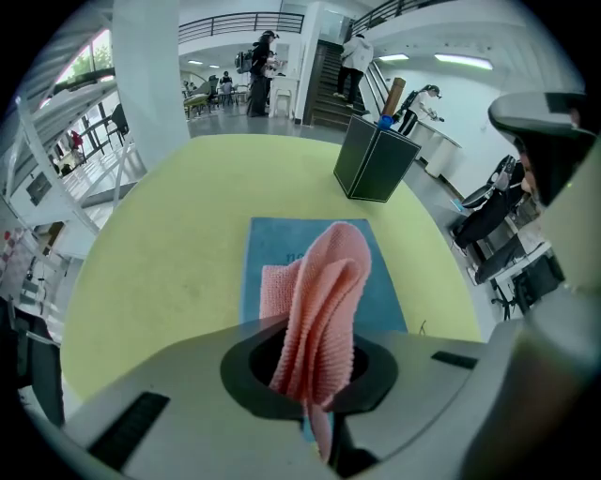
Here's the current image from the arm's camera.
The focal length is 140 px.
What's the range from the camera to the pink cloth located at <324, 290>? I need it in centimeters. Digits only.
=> 9.4
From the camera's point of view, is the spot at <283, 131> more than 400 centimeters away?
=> No.
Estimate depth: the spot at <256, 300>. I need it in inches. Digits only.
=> 4.2
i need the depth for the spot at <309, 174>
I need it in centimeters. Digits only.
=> 24.4
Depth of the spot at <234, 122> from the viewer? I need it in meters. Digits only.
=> 1.753
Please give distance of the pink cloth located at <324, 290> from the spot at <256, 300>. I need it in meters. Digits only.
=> 0.055
